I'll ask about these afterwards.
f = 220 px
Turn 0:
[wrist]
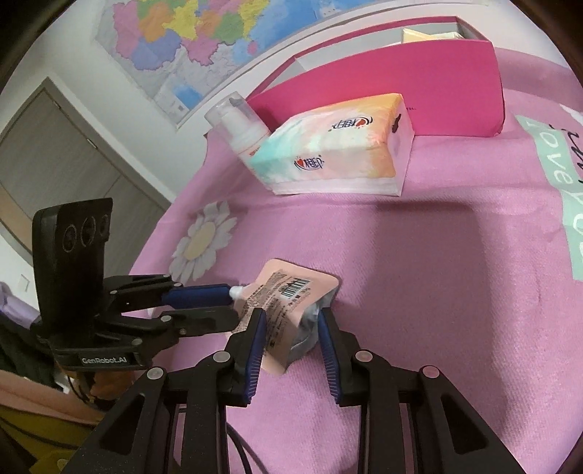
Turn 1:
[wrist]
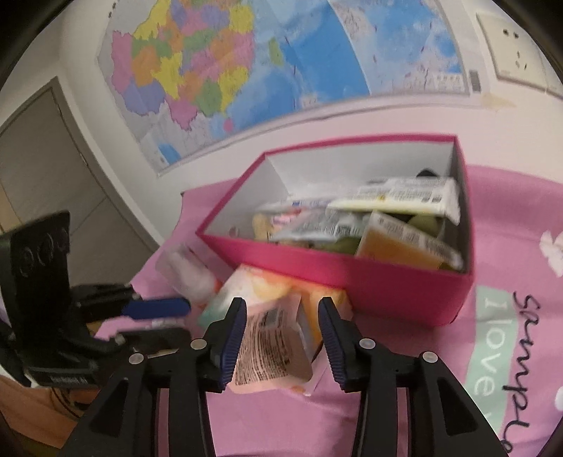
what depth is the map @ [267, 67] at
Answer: 9.4 inches
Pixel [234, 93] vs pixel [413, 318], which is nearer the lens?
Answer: Pixel [413, 318]
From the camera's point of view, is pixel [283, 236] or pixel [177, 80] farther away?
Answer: Pixel [177, 80]
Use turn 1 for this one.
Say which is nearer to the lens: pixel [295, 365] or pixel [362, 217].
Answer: Pixel [295, 365]
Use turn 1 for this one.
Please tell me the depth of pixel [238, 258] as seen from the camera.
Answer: 9.5 inches
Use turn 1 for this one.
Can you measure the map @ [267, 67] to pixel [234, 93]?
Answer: 3.5 inches
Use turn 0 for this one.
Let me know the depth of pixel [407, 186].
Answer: 5.7 inches
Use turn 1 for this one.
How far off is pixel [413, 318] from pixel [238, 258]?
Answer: 7.4 inches
